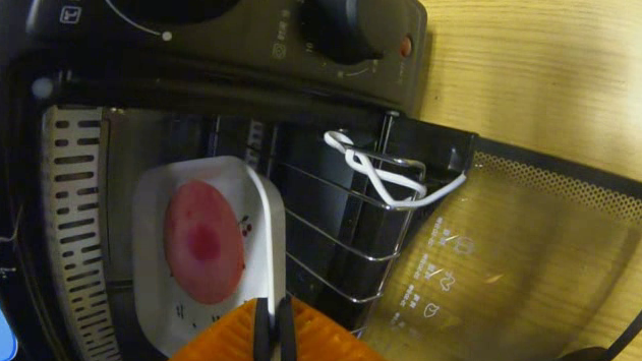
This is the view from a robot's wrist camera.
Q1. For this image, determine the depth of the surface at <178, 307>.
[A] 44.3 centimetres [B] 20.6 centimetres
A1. [B] 20.6 centimetres

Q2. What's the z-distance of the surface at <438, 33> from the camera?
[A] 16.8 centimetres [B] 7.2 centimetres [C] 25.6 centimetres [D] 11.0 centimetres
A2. [A] 16.8 centimetres

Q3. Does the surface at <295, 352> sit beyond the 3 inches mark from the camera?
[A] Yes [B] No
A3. [A] Yes

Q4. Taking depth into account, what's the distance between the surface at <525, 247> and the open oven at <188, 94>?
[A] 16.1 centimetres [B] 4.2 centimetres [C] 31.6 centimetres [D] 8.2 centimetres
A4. [A] 16.1 centimetres

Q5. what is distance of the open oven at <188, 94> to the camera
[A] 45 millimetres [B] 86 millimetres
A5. [B] 86 millimetres

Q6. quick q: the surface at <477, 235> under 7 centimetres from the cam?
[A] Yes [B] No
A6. [B] No

